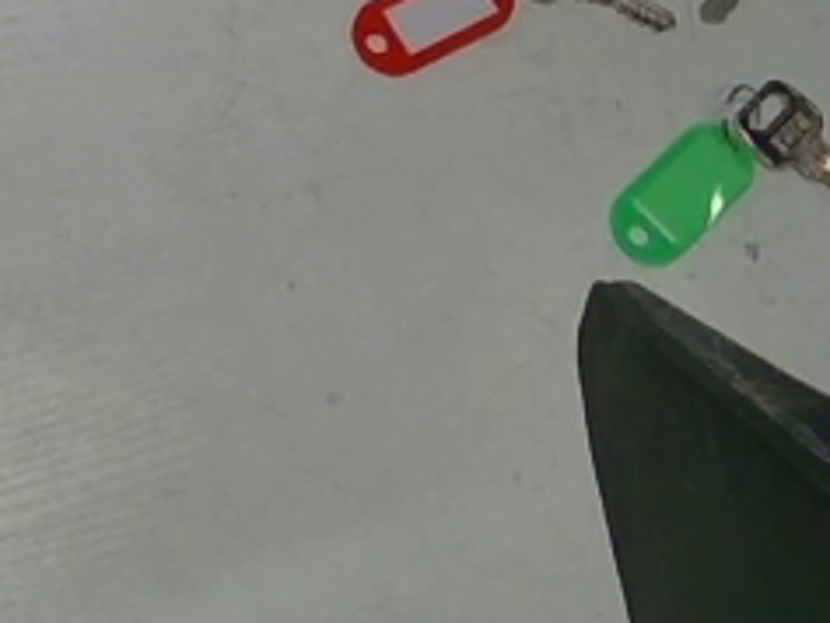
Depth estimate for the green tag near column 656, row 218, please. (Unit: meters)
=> The depth of the green tag near column 656, row 218 is 0.360 meters.
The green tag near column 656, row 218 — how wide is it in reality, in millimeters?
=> The real-world width of the green tag near column 656, row 218 is close to 23 millimeters.
